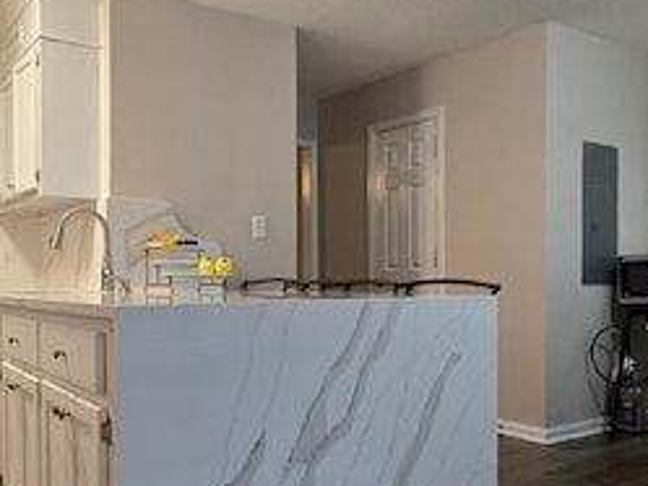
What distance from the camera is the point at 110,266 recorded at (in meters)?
3.27

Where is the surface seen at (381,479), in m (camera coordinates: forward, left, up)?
(1.86, -0.15, -0.64)

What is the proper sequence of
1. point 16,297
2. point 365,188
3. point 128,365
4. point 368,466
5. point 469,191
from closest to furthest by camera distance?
1. point 128,365
2. point 368,466
3. point 16,297
4. point 469,191
5. point 365,188

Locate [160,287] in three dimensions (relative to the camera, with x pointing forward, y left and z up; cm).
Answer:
(309, 73, -20)

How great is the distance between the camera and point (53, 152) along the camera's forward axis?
10.7 feet

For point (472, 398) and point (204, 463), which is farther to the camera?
point (472, 398)

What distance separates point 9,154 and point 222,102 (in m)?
1.15

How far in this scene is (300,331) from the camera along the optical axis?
1707 millimetres

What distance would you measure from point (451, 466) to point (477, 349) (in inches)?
13.8

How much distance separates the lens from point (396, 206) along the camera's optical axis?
5045 millimetres

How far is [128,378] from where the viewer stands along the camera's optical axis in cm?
147

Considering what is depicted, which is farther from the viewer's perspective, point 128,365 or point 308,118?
point 308,118

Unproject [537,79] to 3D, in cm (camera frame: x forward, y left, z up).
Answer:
(406, -119, 91)

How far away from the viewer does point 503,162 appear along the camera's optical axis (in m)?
4.23

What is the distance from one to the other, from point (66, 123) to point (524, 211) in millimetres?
2509

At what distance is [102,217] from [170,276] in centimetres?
69

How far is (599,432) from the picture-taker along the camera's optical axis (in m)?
4.16

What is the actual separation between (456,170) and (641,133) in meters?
1.19

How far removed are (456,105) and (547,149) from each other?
0.77 metres

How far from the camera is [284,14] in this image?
12.4 ft

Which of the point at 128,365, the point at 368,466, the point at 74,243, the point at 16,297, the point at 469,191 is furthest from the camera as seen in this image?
the point at 469,191

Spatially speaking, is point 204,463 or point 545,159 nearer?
point 204,463

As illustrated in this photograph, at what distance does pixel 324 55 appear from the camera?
4.57 metres
